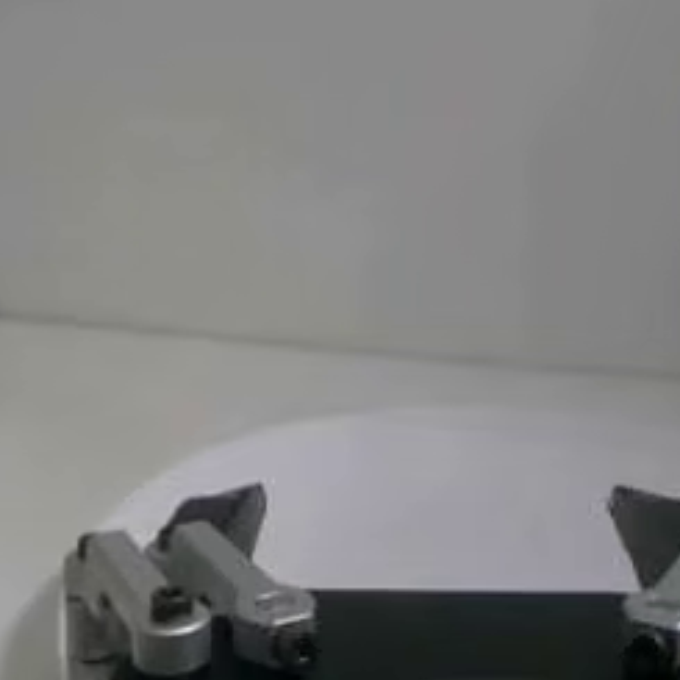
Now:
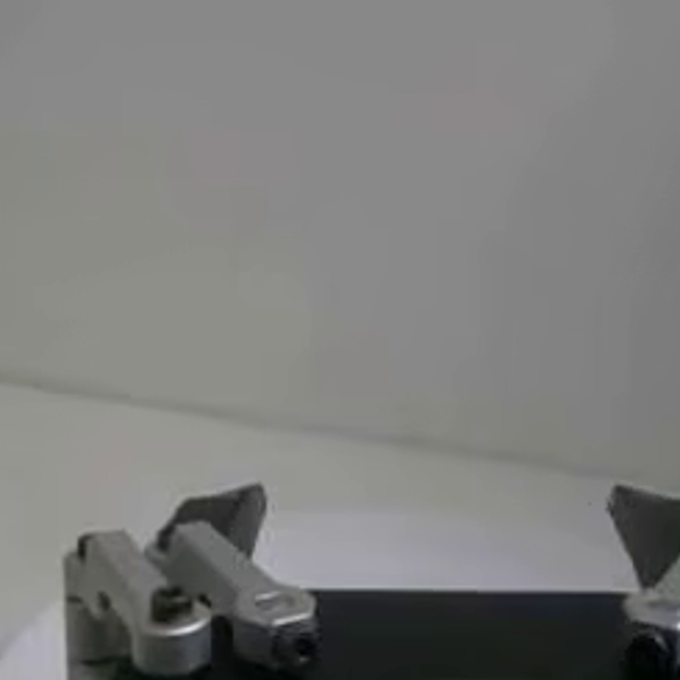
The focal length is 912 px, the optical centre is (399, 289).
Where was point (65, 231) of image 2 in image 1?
[118, 174]
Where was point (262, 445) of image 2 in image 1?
[325, 368]
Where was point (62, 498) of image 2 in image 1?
[137, 420]
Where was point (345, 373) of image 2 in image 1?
[402, 295]
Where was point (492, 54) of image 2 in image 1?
out of view
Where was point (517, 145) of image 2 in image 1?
[560, 52]
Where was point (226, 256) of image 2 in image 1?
[277, 187]
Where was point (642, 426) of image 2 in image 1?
out of view
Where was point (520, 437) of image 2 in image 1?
[580, 348]
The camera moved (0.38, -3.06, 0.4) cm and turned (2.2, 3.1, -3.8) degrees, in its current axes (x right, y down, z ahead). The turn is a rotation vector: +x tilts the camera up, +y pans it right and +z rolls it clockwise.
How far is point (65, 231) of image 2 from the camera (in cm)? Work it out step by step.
In image 1: (118, 174)
Lens distortion: small
With the camera's turn undone = (118, 174) rotated by (-2.2, -3.1, 3.8) degrees = (72, 187)
Disparity in y = 187 - 231 = -44 px
Pixels from centre = 187 - 289 = -102 px
Depth = (focal length * move down - pixels from centre * move ahead) / disparity = (912 * (-3.06) - (-102) * 0.4) / (-44) = (-2790.72 - (-40.8)) / (-44) = -2749.92 / (-44) = 62.5 cm
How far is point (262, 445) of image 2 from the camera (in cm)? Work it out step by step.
In image 1: (325, 368)
Lens distortion: small
With the camera's turn undone = (325, 368) rotated by (-2.2, -3.1, 3.8) degrees = (268, 397)
Disparity in y = 397 - 445 = -48 px
Pixels from centre = 397 - 289 = 108 px
Depth = (focal length * move down - pixels from centre * move ahead) / disparity = (912 * (-3.06) - 108 * 0.4) / (-48) = (-2790.72 - 43.2) / (-48) = -2833.92 / (-48) = 59.0 cm
